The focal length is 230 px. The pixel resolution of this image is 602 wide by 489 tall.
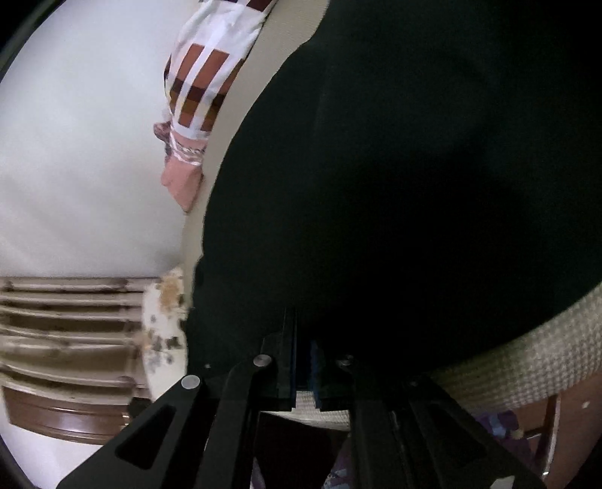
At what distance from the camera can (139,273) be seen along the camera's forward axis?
912mm

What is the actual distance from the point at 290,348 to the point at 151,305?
0.938 meters

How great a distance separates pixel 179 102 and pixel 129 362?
1117 mm

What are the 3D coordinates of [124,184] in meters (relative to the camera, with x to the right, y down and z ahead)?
(-0.511, -0.193, 0.505)

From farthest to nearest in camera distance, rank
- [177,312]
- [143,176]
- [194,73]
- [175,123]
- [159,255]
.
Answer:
[159,255], [177,312], [143,176], [175,123], [194,73]

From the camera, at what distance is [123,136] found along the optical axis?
1.250 feet

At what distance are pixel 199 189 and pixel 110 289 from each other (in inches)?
33.83

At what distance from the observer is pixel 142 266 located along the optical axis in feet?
2.878

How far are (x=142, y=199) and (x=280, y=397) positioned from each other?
28.94 inches

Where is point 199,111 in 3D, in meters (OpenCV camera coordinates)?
(-0.177, -0.247, 0.323)

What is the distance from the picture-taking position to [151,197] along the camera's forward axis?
0.590 m

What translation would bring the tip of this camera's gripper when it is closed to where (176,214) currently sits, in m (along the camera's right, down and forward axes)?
(-0.421, -0.160, 0.566)

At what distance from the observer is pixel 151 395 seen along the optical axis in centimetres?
72.7

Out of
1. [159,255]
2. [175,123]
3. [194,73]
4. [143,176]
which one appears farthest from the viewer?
[159,255]

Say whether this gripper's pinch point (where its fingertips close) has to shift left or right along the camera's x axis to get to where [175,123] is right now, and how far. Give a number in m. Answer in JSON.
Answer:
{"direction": "left", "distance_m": 0.237}

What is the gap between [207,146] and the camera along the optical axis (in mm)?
391

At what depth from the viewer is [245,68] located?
0.254 metres

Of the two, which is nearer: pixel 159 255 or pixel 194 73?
pixel 194 73

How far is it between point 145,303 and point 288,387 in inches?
39.97

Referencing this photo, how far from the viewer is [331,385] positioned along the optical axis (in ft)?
0.227

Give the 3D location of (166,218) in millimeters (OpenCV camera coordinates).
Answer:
(-462, -112, 691)

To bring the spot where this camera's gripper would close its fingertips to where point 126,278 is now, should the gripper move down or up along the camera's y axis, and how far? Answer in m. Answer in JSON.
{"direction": "down", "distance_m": 0.100}

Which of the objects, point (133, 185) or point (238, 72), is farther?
point (133, 185)

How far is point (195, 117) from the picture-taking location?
331 mm

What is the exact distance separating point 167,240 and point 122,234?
19.3 cm

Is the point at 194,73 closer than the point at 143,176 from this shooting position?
Yes

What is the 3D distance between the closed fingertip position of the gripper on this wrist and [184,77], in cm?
41.8
